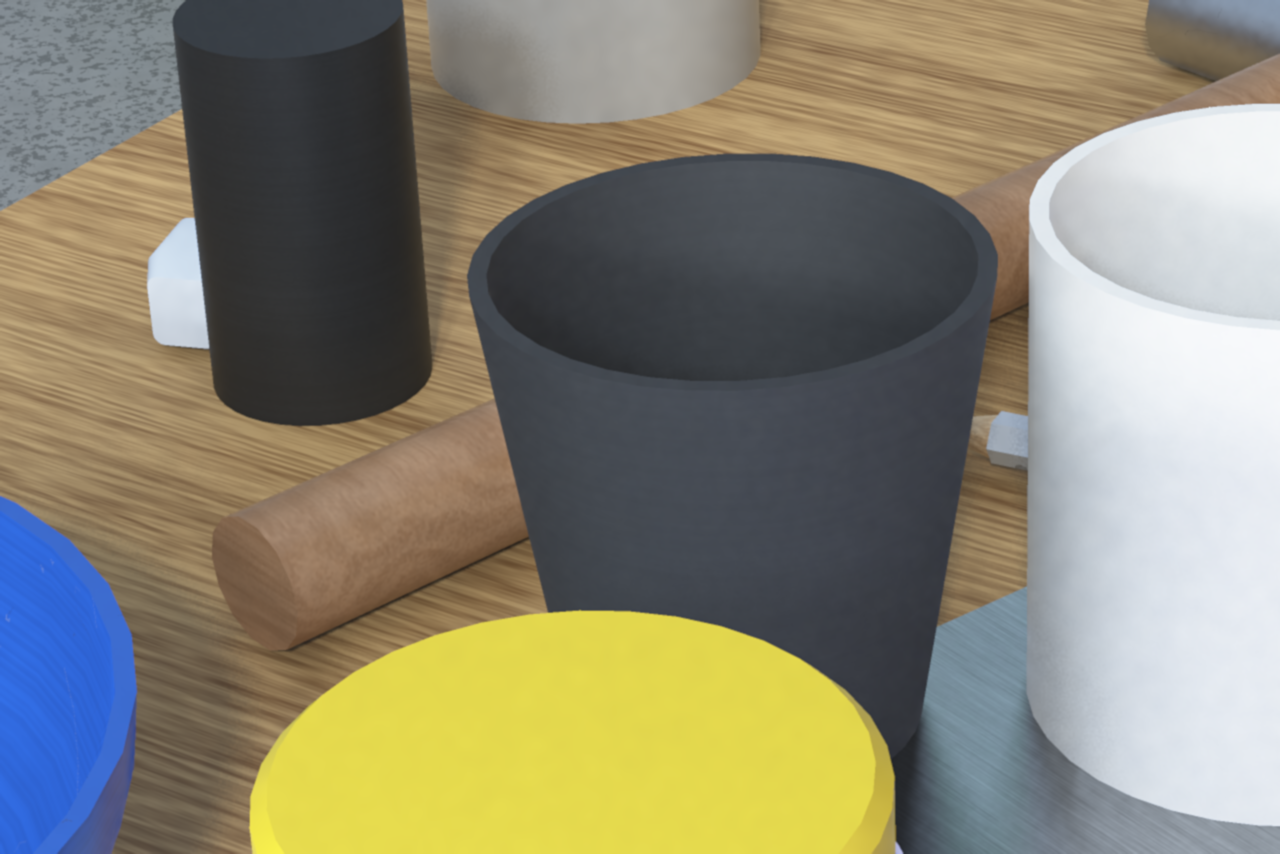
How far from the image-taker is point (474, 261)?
58.2 centimetres

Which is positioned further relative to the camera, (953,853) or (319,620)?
(319,620)

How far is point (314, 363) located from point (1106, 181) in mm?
175

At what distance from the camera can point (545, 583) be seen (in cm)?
59.1

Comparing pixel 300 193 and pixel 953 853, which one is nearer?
pixel 953 853

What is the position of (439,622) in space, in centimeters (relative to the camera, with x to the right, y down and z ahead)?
(-3.5, 3.4, 64.8)

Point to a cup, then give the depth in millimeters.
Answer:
(746, 466), 550 millimeters

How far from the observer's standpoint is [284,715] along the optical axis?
62.4 centimetres

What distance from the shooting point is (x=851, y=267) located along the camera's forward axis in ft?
2.00

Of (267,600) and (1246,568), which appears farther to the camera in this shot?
(267,600)

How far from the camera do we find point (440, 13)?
0.84m

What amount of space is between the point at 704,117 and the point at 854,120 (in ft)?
0.11

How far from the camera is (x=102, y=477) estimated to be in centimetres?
69.8

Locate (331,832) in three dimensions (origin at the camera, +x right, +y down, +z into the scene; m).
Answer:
(-0.033, 0.043, 0.395)

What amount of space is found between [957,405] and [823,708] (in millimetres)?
161

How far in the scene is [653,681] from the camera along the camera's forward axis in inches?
16.47

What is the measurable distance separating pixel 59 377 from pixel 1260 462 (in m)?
0.28

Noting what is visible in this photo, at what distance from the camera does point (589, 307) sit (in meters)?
0.61
